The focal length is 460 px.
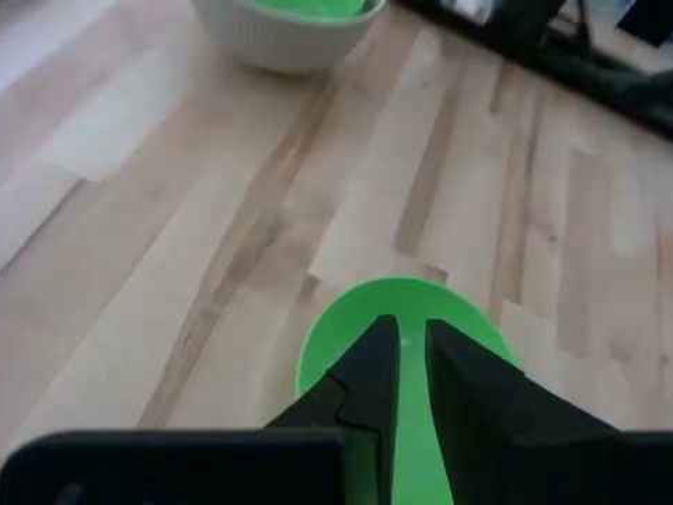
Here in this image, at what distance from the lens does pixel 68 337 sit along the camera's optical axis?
236mm

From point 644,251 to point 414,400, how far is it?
25.9cm

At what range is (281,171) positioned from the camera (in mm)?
318

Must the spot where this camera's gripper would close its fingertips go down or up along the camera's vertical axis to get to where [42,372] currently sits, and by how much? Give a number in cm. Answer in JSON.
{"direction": "down", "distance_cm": 3.7}

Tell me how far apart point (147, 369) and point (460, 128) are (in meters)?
0.303

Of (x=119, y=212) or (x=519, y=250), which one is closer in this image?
(x=119, y=212)

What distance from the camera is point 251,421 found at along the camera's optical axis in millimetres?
236

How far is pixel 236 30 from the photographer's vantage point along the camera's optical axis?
305 millimetres

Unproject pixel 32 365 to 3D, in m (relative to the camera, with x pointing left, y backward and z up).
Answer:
(0.145, -0.227, -0.054)

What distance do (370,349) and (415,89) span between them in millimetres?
359

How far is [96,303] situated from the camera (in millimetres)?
247

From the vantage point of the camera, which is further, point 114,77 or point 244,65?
point 244,65

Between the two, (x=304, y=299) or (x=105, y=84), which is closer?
(x=304, y=299)

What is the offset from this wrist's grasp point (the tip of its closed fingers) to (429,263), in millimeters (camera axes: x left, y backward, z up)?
(-46, -202, 13)

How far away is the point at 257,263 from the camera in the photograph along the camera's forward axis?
0.280 m

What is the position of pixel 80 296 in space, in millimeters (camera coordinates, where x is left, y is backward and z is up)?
(133, -247, -23)

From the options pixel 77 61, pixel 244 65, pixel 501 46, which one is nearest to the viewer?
pixel 77 61

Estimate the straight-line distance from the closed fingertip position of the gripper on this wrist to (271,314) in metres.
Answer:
0.168

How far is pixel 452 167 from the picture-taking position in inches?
14.24

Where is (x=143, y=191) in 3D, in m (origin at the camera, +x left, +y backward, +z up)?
(0.117, -0.286, 0.037)

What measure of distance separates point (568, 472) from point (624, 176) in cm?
45.9

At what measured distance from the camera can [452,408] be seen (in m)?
0.081

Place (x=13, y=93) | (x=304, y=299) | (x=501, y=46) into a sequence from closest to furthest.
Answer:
(x=304, y=299), (x=13, y=93), (x=501, y=46)

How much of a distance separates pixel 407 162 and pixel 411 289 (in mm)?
138

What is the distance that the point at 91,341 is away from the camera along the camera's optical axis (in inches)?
9.35

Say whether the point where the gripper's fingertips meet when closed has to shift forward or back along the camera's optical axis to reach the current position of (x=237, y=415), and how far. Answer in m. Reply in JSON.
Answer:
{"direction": "forward", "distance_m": 0.127}
